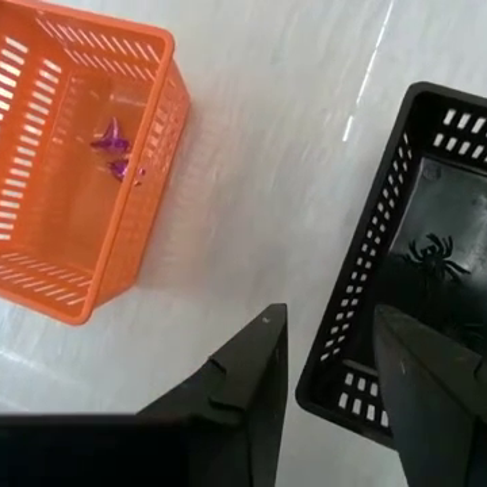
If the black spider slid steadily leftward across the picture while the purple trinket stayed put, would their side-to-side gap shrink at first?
Yes.
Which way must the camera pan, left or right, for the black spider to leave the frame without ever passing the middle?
Left.
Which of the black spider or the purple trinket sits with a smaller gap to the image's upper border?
The purple trinket.
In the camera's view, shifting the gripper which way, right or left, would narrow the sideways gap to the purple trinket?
Left.
